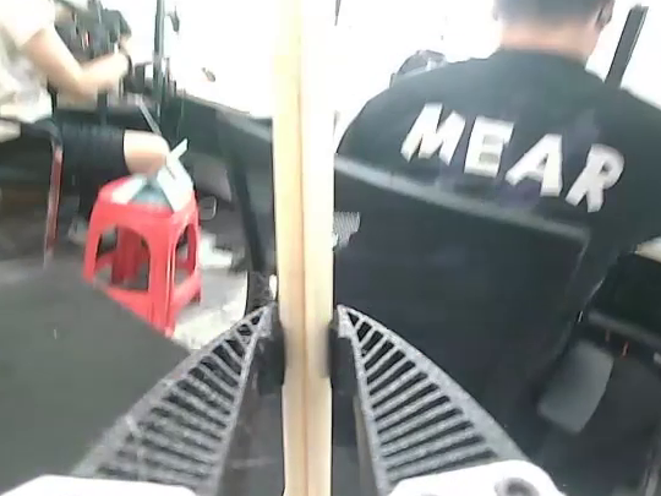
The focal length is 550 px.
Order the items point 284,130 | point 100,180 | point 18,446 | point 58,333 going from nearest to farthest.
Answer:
point 284,130
point 18,446
point 58,333
point 100,180

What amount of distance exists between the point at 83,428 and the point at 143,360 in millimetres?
91

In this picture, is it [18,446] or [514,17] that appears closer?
[18,446]

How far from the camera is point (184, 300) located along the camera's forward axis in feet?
4.819

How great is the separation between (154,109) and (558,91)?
1.367 meters

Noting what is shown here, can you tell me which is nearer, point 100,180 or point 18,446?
point 18,446

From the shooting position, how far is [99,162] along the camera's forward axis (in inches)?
55.42

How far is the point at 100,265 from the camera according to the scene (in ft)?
4.813

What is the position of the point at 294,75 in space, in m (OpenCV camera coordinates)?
(-0.008, -0.036, 0.115)

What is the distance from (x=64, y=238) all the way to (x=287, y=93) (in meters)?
1.715

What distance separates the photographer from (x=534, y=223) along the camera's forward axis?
0.516 metres

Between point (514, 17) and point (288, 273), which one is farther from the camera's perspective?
point (514, 17)

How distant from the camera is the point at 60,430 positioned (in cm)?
44.6

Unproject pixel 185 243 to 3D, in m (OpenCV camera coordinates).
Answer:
(-0.373, -0.013, 1.437)

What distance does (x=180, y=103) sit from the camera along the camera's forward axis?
1688mm

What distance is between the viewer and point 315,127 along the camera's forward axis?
120mm

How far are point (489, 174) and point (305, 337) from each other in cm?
49.5

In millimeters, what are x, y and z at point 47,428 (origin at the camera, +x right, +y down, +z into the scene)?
(-221, 140, 446)

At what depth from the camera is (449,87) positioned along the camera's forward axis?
612 mm

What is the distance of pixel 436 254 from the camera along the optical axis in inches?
22.28

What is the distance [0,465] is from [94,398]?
87 millimetres

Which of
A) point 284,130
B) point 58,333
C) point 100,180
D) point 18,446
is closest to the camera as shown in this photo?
point 284,130

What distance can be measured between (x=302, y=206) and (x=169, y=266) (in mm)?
1244
